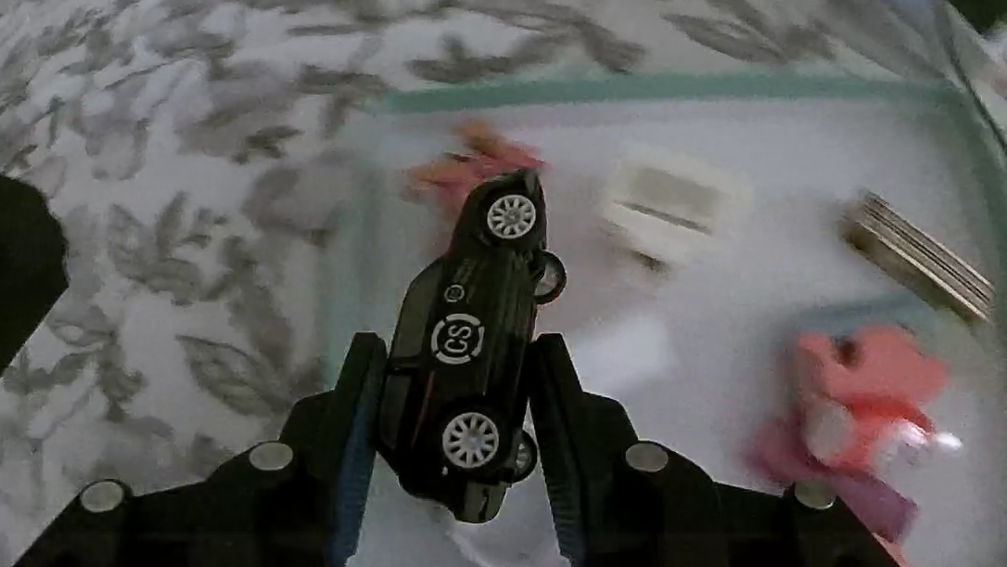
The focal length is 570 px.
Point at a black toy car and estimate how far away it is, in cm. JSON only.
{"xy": [452, 439], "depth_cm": 9.0}
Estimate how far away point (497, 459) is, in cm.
8.8
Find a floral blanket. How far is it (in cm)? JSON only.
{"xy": [170, 70], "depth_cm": 30.9}
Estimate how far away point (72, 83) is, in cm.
33.8
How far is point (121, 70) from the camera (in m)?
0.333
